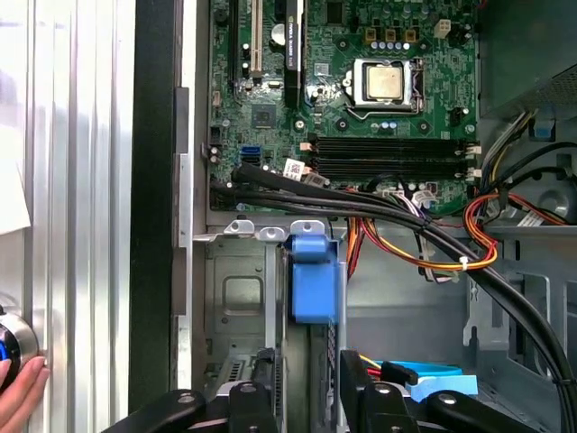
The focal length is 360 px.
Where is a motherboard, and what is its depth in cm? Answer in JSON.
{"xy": [337, 94], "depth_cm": 32.6}
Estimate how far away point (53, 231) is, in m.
0.33
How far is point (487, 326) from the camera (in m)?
0.28
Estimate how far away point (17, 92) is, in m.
0.33
